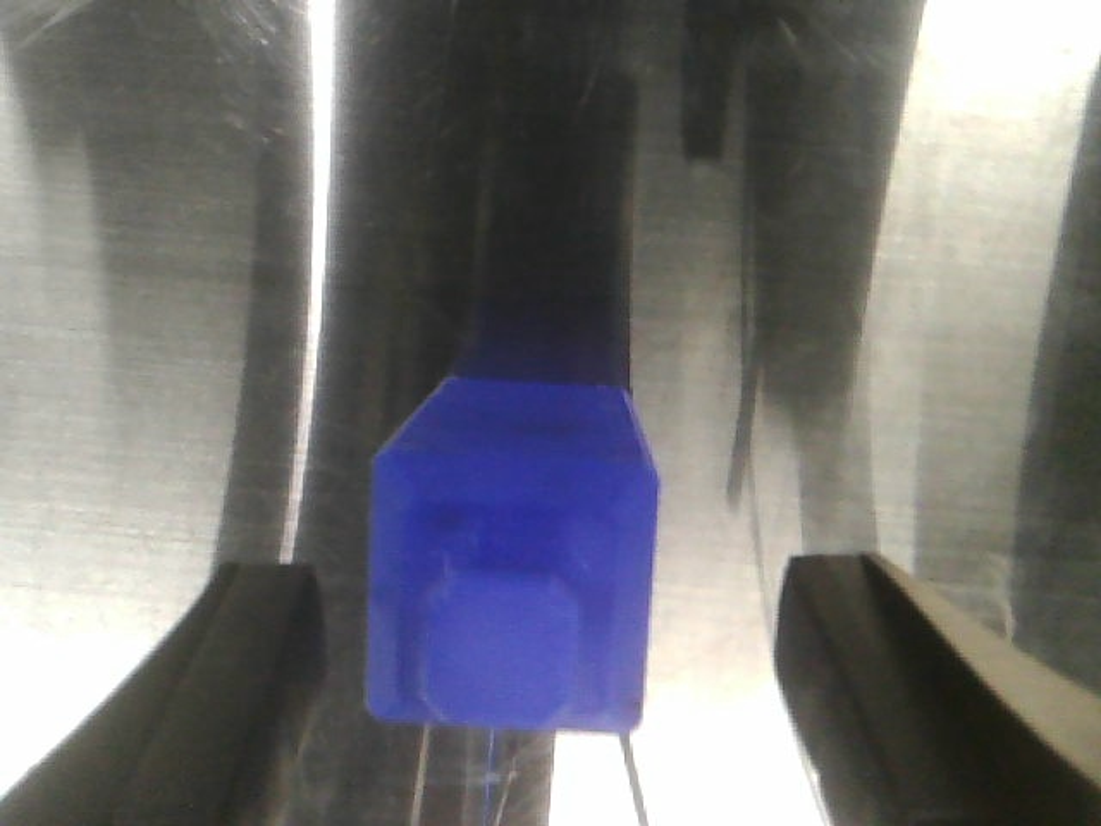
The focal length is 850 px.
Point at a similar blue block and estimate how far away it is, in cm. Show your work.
Position in the image: (513, 508)
Endpoints: (372, 546), (651, 562)
Size in the image = √((651 - 372)² + (562 - 546)²) = 279 px
True size ≈ 4.3 cm
Distance from the camera = focal length × true size / size in the image = 850 × 4.3 / 279 = 13.1 cm
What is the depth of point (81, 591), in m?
0.199
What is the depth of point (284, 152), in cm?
18.1
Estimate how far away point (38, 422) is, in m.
0.194
